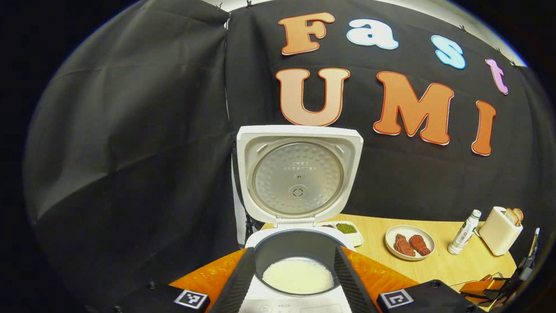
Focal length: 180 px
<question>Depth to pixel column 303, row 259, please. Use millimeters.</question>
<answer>388</answer>
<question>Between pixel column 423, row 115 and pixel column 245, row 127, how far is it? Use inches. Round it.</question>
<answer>27</answer>
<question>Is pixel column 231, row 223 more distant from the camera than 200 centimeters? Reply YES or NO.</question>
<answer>NO.</answer>
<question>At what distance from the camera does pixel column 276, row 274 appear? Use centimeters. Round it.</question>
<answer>34</answer>
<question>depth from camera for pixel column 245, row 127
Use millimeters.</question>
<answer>329</answer>
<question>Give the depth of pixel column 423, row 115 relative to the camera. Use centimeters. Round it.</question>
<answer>54</answer>
